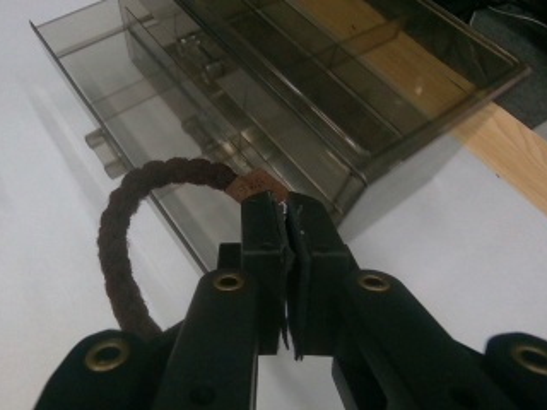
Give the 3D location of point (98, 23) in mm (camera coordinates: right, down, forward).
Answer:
(-127, -132, 258)

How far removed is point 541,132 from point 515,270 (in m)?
1.35

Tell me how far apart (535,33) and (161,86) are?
1890mm

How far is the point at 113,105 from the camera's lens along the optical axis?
28.5 cm

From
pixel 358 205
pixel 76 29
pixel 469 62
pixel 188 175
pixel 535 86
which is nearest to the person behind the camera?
pixel 188 175

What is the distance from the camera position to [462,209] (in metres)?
0.28

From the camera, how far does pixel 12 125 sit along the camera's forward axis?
26.3 cm

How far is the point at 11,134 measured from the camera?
259mm

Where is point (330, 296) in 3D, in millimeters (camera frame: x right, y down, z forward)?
(11, 18, 76)

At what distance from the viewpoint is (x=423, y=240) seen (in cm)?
26.6

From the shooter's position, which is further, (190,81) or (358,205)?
(190,81)

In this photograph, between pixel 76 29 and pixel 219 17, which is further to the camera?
pixel 76 29

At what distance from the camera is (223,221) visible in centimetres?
25.0

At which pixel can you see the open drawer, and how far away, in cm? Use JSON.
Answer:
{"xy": [163, 128], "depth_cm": 28.1}

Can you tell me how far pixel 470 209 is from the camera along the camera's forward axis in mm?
285

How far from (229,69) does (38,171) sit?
6.23 inches

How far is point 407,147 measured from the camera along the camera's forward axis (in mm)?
167

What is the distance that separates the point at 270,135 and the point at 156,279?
112 millimetres

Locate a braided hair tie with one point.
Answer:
(115, 248)
